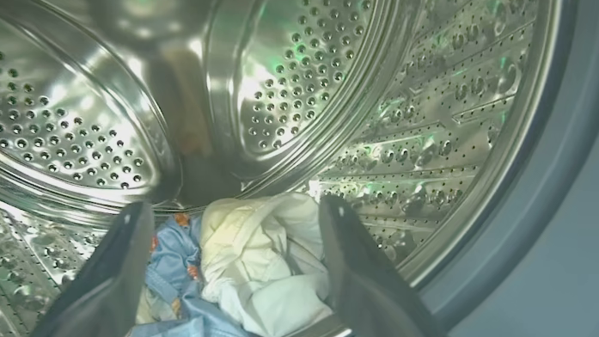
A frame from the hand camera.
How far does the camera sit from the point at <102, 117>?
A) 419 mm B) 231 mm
A
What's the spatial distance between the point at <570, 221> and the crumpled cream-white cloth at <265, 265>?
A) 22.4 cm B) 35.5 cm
A
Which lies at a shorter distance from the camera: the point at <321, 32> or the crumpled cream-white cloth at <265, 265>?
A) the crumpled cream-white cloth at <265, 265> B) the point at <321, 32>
A
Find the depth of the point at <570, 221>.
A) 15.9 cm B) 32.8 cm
A
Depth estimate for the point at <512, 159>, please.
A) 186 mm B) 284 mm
A
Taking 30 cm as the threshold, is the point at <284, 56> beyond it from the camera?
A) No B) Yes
B
